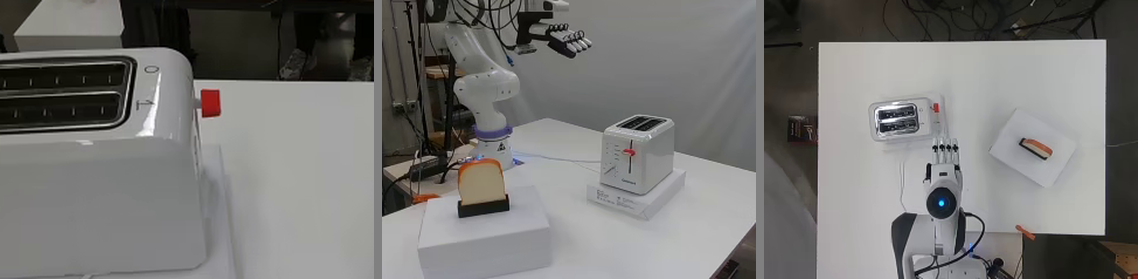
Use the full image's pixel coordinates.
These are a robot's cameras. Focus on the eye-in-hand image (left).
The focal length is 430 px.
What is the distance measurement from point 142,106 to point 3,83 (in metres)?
0.16

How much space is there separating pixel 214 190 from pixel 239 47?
6.136ft

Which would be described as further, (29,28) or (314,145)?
(29,28)

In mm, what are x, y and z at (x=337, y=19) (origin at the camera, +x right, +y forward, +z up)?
(830, 2387, 666)

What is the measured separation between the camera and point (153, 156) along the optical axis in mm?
343

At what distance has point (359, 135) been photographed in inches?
24.83

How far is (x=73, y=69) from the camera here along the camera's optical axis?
424 millimetres

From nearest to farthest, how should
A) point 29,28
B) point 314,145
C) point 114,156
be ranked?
1. point 114,156
2. point 314,145
3. point 29,28

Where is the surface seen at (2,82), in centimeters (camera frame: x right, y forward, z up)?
(-17.8, 43.0, 5.5)

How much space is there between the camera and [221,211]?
487 mm

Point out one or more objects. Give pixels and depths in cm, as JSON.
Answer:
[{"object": "white two-slot toaster", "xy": [86, 176], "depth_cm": 35.5}]

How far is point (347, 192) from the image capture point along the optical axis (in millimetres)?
557

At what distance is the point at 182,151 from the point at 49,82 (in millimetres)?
167

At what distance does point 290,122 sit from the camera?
2.168 ft

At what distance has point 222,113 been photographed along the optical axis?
68.6 centimetres

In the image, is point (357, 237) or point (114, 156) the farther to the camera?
point (357, 237)

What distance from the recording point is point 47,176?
35.5cm

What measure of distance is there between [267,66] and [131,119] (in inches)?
73.97
